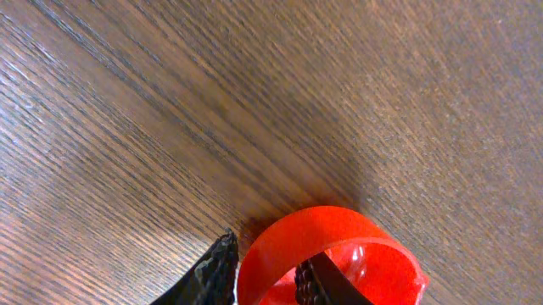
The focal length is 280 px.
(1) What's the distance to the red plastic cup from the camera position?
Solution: 10 cm
